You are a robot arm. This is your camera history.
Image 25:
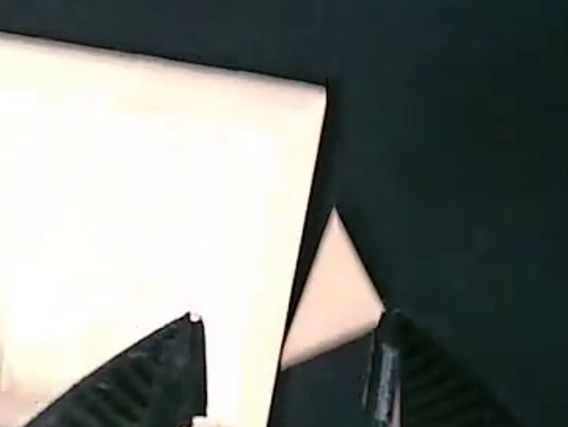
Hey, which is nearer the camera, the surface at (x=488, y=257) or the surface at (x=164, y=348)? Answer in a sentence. Comparing the surface at (x=488, y=257) and the surface at (x=164, y=348), the smaller distance from the camera belongs to the surface at (x=164, y=348).
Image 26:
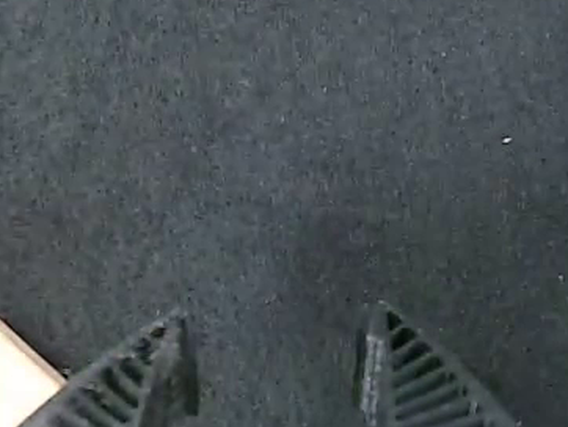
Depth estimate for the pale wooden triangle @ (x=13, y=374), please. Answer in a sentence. The pale wooden triangle @ (x=13, y=374) is at a depth of 0.156m.
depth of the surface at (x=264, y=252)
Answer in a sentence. Looking through the camera, the surface at (x=264, y=252) is about 0.162m away.
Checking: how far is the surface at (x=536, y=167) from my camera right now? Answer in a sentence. From where the picture was taken, the surface at (x=536, y=167) is about 0.161m away.
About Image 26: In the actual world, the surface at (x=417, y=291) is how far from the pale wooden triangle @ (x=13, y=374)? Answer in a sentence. The surface at (x=417, y=291) and the pale wooden triangle @ (x=13, y=374) are 0.092m apart.
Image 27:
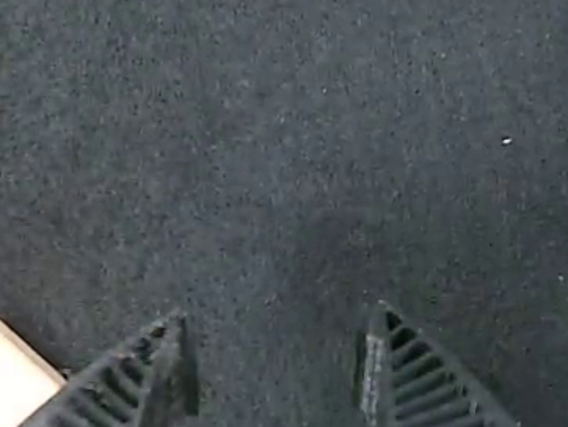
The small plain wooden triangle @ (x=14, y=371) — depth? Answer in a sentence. The z-distance from the camera to the small plain wooden triangle @ (x=14, y=371) is 0.156m.
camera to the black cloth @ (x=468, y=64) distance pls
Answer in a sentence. In this image, the depth of the black cloth @ (x=468, y=64) is roughly 0.166m.
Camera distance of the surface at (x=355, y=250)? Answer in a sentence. Relative to the camera, the surface at (x=355, y=250) sits at a depth of 0.161m.
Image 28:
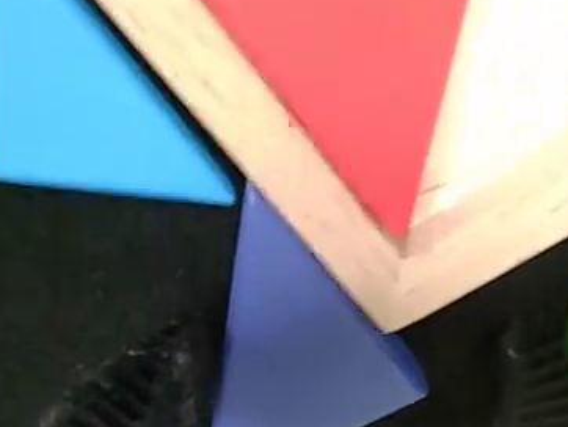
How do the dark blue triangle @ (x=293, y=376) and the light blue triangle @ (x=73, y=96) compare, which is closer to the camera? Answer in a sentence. When the dark blue triangle @ (x=293, y=376) and the light blue triangle @ (x=73, y=96) are compared by distance to the camera, the closer is the light blue triangle.
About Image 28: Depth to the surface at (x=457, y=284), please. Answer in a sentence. Along the camera's viewing axis, the surface at (x=457, y=284) is 0.112m out.
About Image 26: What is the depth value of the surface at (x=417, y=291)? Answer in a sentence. The camera sees the surface at (x=417, y=291) at a depth of 0.159m.
